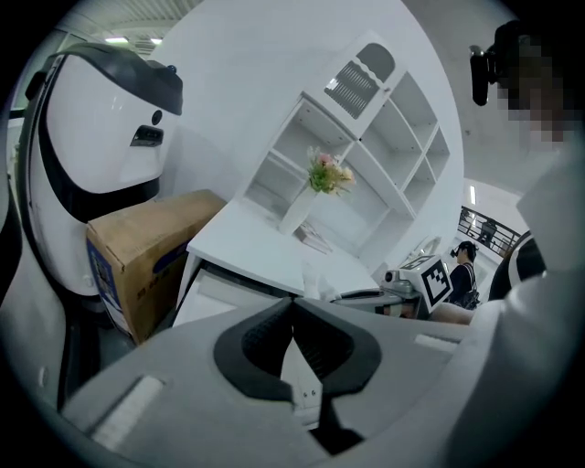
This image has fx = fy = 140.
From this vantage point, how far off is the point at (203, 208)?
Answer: The depth is 512 millimetres.
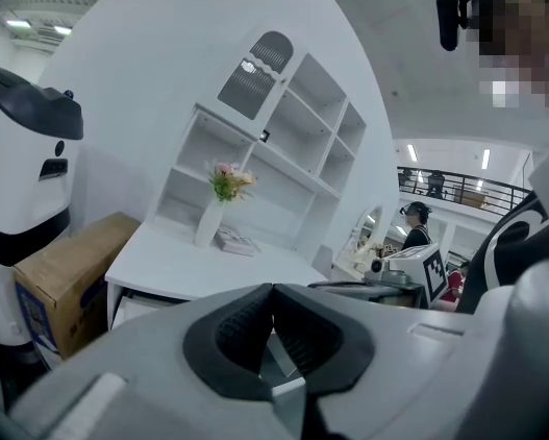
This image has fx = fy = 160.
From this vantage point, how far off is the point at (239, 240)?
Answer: The depth is 829 millimetres.
